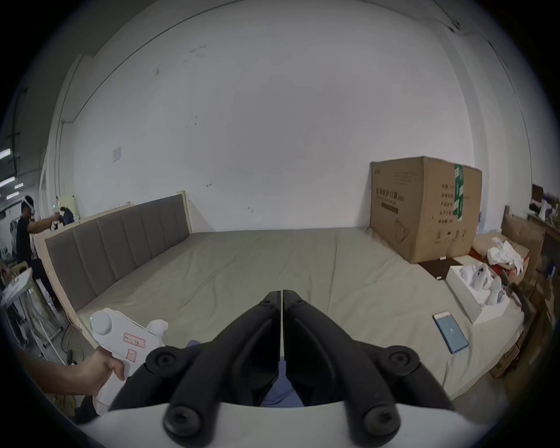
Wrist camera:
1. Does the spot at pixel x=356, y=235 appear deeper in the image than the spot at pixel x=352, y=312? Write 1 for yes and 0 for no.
1
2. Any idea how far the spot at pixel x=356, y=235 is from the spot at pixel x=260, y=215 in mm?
710 mm.
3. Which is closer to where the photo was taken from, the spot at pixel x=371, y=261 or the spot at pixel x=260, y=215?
The spot at pixel x=371, y=261.
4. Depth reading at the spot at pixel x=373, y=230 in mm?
1069 mm.
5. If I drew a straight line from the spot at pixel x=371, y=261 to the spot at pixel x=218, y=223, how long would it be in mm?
1144 mm.
